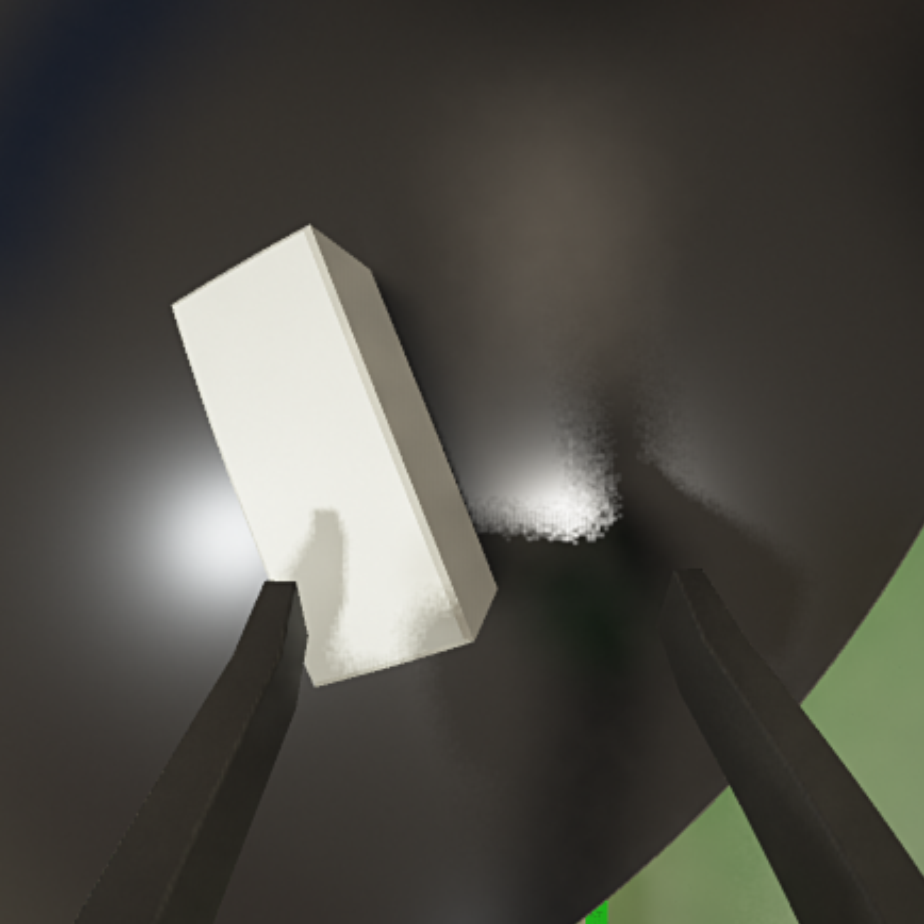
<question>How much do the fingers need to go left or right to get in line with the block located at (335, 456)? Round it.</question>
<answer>Left by 3 cm.</answer>
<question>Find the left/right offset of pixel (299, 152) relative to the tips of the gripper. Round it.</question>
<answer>Left by 5 cm.</answer>
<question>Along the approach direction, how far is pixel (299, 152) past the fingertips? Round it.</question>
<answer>13 cm.</answer>
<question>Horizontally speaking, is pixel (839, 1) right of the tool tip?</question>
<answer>Yes.</answer>
